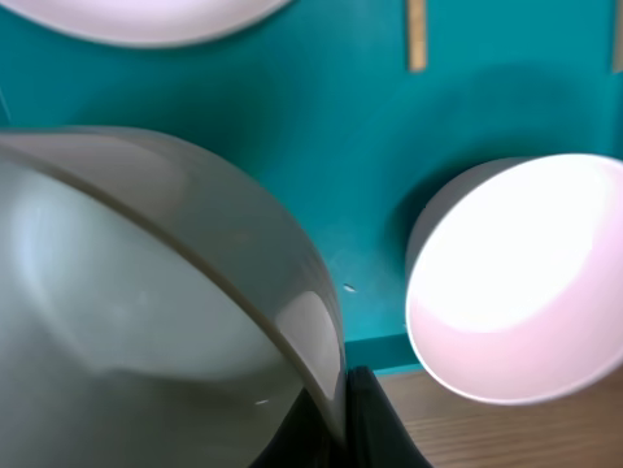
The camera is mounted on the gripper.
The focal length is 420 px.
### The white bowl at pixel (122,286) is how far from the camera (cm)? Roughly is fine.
I'd say 13 cm.

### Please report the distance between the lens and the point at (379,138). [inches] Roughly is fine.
Roughly 8 in from the viewpoint.

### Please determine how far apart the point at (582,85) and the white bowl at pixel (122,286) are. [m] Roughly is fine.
~0.21 m

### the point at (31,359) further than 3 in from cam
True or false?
True.

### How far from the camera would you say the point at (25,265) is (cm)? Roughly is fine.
It's about 12 cm away.

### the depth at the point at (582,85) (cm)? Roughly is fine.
18 cm.

